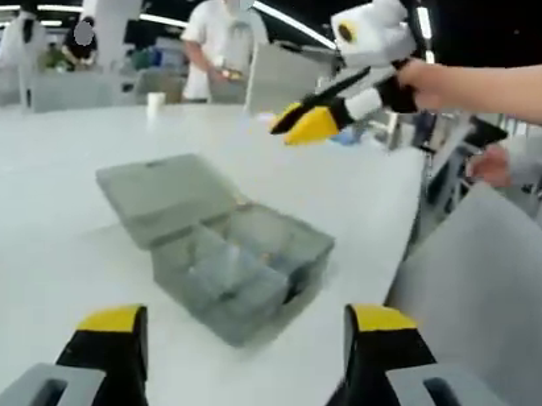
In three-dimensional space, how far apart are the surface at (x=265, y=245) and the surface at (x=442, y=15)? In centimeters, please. about 470.1 cm
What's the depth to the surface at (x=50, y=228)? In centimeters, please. about 27.0 cm
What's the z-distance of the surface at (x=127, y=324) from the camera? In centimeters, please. about 8.3 cm
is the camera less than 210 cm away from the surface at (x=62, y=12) no
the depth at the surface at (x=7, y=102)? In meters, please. about 1.097 m
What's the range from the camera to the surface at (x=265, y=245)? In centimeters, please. about 28.8 cm
